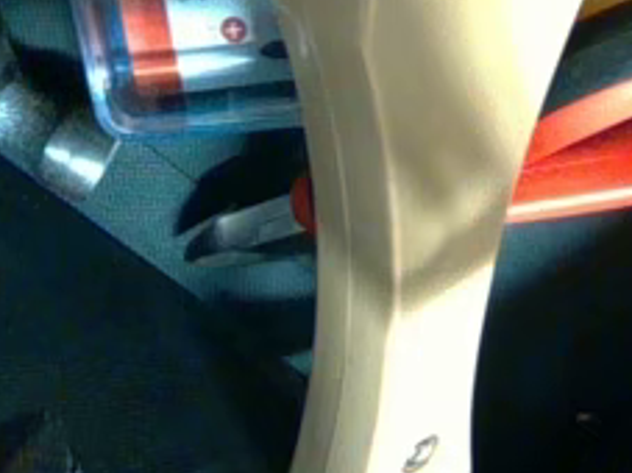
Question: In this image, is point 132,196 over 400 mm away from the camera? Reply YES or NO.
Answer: NO

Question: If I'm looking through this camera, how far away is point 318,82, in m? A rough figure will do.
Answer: approx. 0.10 m

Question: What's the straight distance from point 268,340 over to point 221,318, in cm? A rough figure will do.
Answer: approx. 1 cm

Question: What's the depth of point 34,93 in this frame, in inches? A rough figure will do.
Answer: approx. 6 in

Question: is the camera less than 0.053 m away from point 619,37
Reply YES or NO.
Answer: NO

